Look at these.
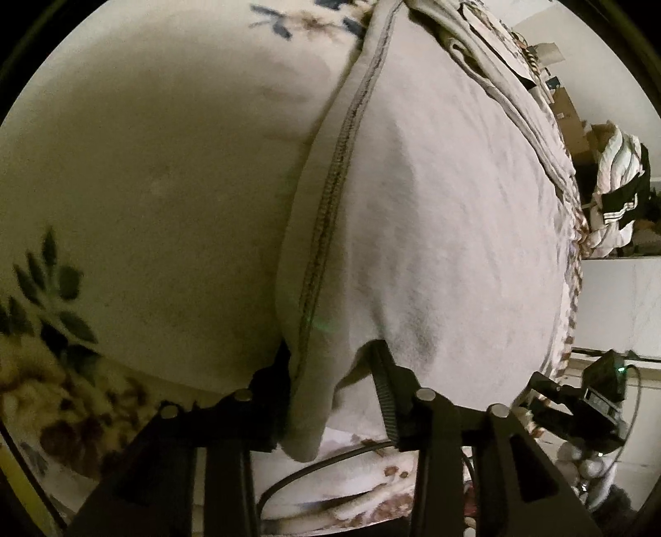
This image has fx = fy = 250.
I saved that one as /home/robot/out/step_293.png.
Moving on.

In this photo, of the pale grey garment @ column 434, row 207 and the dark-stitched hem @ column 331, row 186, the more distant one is the pale grey garment.
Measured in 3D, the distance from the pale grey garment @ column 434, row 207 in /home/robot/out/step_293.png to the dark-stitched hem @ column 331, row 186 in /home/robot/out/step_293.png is 67 millimeters.
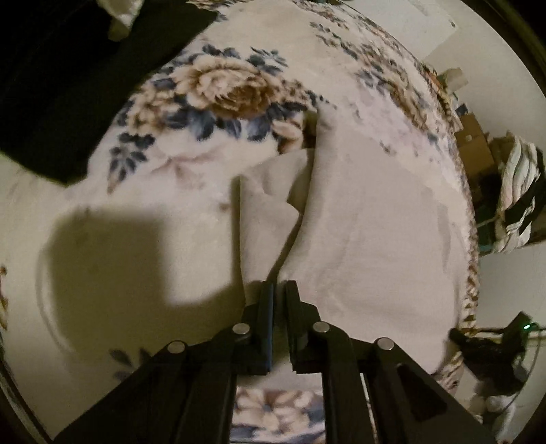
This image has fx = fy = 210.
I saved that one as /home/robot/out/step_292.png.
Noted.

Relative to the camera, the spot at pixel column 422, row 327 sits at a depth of 190 millimeters.
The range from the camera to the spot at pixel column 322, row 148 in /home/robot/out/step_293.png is 107 millimeters.
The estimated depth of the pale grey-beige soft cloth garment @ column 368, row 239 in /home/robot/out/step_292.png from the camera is 174 millimeters.
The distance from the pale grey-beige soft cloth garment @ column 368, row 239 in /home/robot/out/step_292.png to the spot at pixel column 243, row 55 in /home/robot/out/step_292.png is 237 millimeters.
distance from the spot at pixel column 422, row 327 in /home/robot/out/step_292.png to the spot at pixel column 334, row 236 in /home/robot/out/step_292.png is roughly 181 millimeters
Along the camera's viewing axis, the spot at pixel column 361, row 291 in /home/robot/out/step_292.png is 160 millimeters out.
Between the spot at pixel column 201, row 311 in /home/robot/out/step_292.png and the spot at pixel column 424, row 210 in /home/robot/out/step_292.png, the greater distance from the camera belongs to the spot at pixel column 424, row 210 in /home/robot/out/step_292.png.
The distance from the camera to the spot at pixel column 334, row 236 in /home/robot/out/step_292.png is 154 millimeters.
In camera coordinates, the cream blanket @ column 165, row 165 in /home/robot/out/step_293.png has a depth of 91 millimeters.
